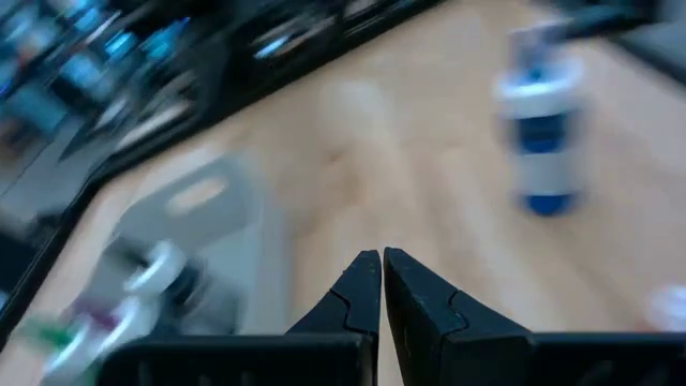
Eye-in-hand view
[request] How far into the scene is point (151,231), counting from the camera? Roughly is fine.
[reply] About 32 centimeters
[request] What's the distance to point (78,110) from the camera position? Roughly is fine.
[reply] About 389 centimeters
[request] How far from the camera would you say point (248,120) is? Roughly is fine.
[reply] About 52 centimeters
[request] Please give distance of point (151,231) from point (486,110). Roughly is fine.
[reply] About 32 centimeters
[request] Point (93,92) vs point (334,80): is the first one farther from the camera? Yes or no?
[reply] Yes
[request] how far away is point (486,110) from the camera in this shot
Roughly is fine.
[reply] About 30 centimeters
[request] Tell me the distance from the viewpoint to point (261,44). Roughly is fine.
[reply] About 30 centimeters
